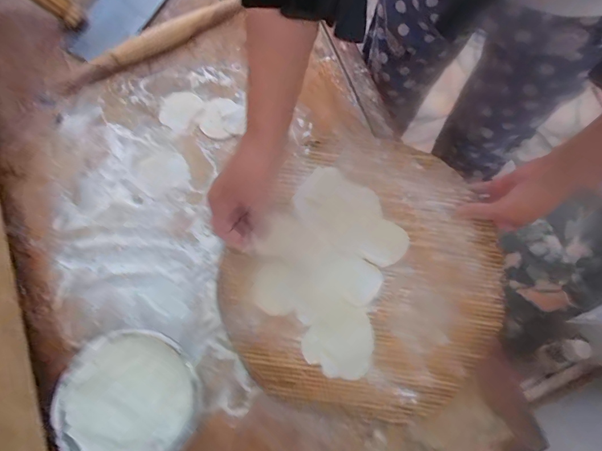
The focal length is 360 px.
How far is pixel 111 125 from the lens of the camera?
0.512m

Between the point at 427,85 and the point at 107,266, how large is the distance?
0.614 metres

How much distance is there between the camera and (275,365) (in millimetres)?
426

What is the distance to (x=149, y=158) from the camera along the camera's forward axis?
1.630 ft

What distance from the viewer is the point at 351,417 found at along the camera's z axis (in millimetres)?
416

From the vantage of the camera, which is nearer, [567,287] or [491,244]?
[491,244]

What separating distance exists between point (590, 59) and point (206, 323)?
60.8 cm

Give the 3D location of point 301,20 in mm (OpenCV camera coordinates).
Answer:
(1, -178, 306)

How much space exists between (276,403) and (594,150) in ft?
1.434

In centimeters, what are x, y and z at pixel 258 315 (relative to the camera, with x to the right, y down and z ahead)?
(-5.0, 11.0, 43.4)

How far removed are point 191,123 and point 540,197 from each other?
0.456 meters

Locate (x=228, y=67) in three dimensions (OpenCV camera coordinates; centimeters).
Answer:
(-10.9, -23.7, 53.7)

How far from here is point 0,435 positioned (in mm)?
333

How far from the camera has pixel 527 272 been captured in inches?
43.51

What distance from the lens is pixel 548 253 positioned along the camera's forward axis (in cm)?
111.4

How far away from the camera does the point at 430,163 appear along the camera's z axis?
0.477 m

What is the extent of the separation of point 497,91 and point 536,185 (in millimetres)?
258

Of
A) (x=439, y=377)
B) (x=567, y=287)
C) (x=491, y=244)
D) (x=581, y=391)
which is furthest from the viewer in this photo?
(x=567, y=287)

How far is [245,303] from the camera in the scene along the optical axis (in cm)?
43.5

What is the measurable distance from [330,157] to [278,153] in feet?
0.359

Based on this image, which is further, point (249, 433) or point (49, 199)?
point (49, 199)

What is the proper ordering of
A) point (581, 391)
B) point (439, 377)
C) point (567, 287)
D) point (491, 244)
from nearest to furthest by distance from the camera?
point (439, 377), point (491, 244), point (581, 391), point (567, 287)

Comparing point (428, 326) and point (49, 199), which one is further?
point (49, 199)
